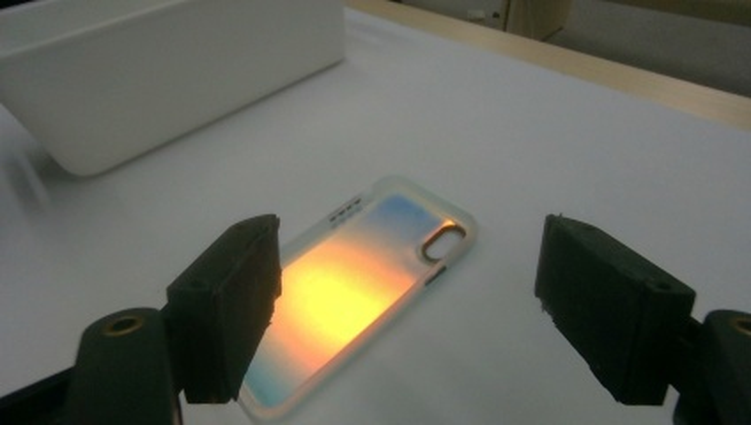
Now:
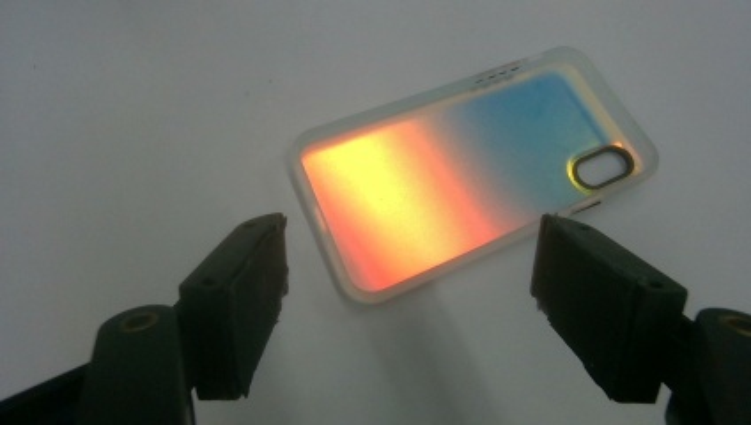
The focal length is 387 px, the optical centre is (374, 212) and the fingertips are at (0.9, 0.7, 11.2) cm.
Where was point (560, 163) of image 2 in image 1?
[411, 251]
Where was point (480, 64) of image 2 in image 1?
[333, 207]
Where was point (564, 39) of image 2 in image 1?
[387, 170]
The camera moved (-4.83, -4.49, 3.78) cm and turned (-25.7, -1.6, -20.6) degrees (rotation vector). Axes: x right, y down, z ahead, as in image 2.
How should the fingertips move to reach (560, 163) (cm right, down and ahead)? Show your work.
In image 1: (411, 251)
Lens distortion: small
Without the rotation = (411, 251) rotated by (25.7, 1.6, 20.6) degrees = (439, 89)
Parallax in x = 439 - 560 = -121 px
Pixels from centre = 439 - 374 = 65 px
Depth = (focal length * move right - pixels from centre * move ahead) / parallax = (387 * (-4.83) - 65 * 3.78) / (-121) = (-1869.21 - 245.7) / (-121) = -2114.91 / (-121) = 17.5 cm
Right of the camera = (x - centre x) * depth / focal length = (560 - 374) * 17.5 / 387 = 8.4 cm
Down from the camera = (y - centre y) * depth / focal length = (163 - 212) * 17.5 / 387 = -2.2 cm
From the fingertips = (right, down, depth) - fingertips = (8.4, -2.2, 17.5) - (0.9, 0.7, 11.2) = (7.5, -2.9, 6.3) cm
Is that point where the fingertips would close? no
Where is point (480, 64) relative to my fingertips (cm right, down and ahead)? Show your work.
In image 1: (333, 207)
Lens distortion: small
Without the rotation = (333, 207) rotated by (25.7, 1.6, 20.6) degrees = (378, 9)
Parallax in x = 378 - 480 = -102 px
Pixels from centre = 378 - 374 = 4 px
Depth = (focal length * move right - pixels from centre * move ahead) / parallax = (387 * (-4.83) - 4 * 3.78) / (-102) = (-1869.21 - 15.12) / (-102) = -1884.33 / (-102) = 18.5 cm
Right of the camera = (x - centre x) * depth / focal length = (480 - 374) * 18.5 / 387 = 5.1 cm
Down from the camera = (y - centre y) * depth / focal length = (64 - 212) * 18.5 / 387 = -7.1 cm
From the fingertips = (right, down, depth) - fingertips = (5.1, -7.1, 18.5) - (0.9, 0.7, 11.2) = (4.2, -7.8, 7.3) cm
Is that point where the fingertips would close? no
